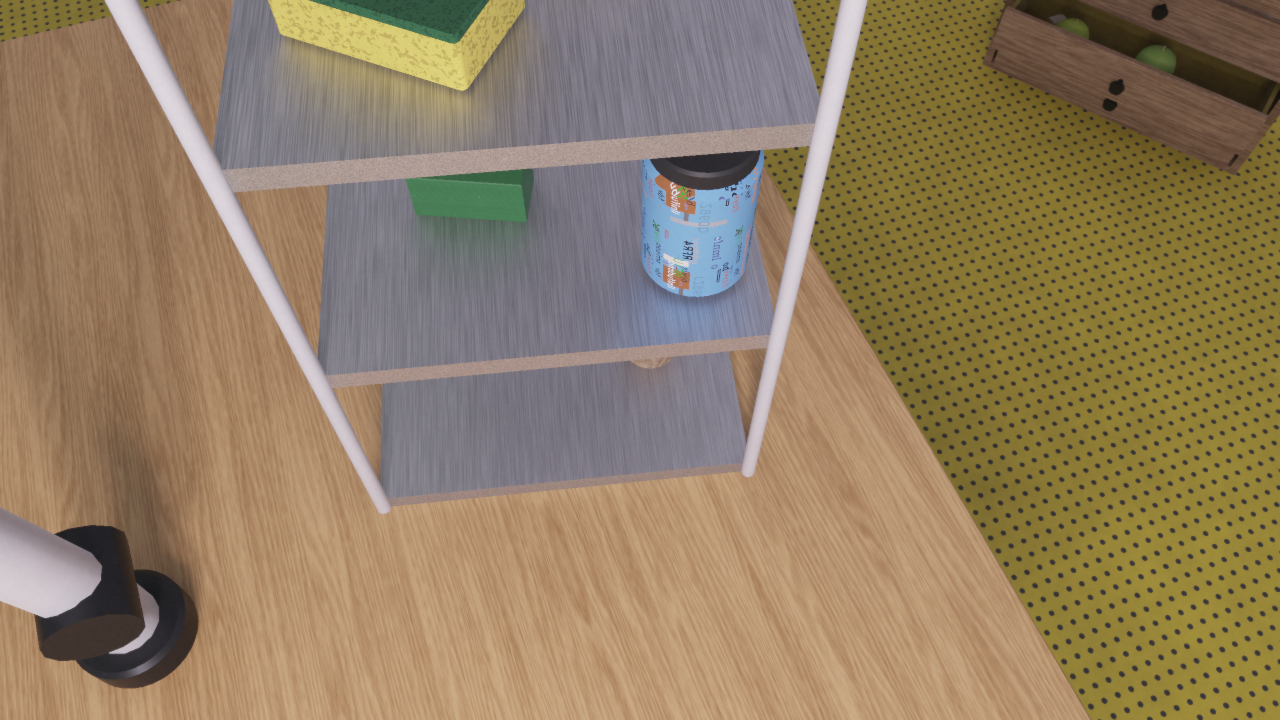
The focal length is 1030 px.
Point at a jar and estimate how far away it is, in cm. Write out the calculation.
Location: (699, 219)
Endpoints: (641, 223), (753, 223)
Size in pixels = 753 − 641 = 112 px
Physical size ≈ 7.1 cm
Distance from the camera = focal length × physical size ÷ size in pixels = 1030 × 7.1 ÷ 112 = 65.3 cm
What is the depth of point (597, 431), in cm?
87.1
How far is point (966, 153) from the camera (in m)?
2.052
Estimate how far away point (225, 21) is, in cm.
115.6
